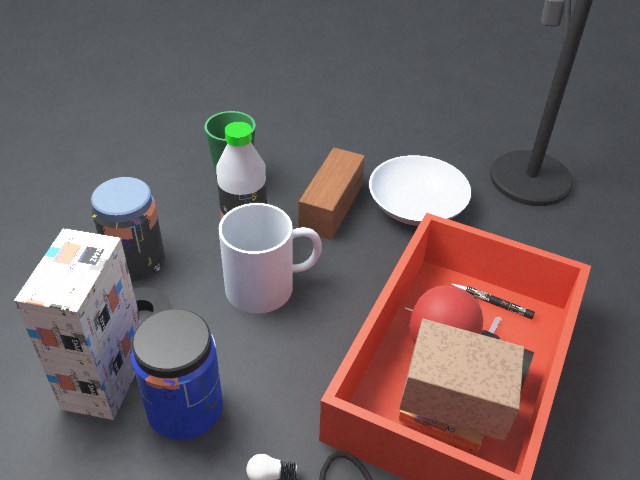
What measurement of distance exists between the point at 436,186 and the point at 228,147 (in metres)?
0.336

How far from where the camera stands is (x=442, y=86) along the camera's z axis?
1210mm

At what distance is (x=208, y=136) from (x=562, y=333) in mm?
500

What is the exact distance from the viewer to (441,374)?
66.1cm

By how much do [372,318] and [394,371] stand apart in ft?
0.260

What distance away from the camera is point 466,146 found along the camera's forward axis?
3.572ft

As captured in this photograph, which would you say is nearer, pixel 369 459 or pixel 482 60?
pixel 369 459

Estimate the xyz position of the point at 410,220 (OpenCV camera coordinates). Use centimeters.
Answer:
(11.8, -2.5, 91.6)

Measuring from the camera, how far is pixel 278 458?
70.8 cm

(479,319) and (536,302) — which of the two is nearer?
(479,319)

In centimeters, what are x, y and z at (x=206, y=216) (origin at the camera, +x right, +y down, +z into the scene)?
(-15.5, -3.2, 96.1)

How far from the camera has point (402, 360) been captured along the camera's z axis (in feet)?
2.604

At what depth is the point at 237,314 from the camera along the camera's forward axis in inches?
33.05

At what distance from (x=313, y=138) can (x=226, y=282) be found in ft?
1.143

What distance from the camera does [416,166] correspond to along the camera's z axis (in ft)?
3.324

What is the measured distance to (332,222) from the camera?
91.1 centimetres

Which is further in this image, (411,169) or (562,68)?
(411,169)
